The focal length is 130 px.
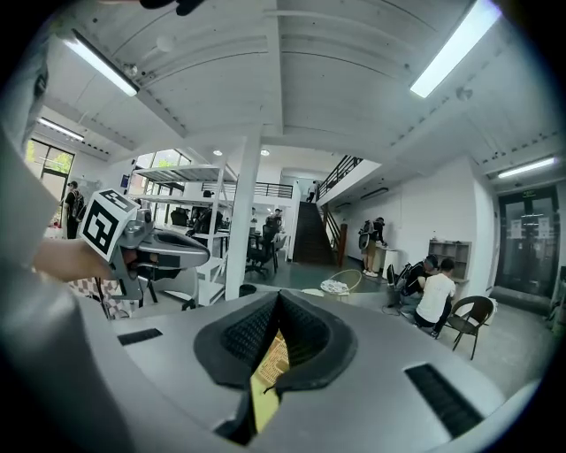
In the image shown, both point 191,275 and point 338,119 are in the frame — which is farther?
point 338,119

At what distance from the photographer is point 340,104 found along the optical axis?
51.94 inches

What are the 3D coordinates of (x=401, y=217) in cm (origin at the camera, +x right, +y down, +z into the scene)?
(305.8, -15.8, 273.9)

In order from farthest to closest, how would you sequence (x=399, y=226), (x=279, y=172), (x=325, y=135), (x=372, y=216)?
(x=279, y=172), (x=372, y=216), (x=399, y=226), (x=325, y=135)

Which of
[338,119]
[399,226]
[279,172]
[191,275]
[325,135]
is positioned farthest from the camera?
[279,172]

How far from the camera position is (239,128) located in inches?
76.47

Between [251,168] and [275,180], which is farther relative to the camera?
[275,180]

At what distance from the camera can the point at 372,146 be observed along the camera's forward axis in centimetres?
187.4

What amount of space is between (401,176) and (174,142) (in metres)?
5.310

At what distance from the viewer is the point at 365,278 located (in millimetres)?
2638

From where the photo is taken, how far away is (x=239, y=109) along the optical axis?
1584mm

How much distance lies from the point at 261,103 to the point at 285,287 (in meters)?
2.759

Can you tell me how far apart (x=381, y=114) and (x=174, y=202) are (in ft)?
10.902

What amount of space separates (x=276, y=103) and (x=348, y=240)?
18.115 ft

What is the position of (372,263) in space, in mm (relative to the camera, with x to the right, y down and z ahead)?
(2361, 1033, 2985)

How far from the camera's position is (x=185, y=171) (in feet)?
5.176

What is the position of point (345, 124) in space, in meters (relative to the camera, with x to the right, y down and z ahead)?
(0.975, -1.516, 1.647)

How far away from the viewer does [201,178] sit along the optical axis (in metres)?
1.935

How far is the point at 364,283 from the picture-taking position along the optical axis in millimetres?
2315

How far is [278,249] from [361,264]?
9.760 feet

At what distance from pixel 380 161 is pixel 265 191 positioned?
6.183 m

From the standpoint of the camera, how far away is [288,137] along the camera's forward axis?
6.264ft
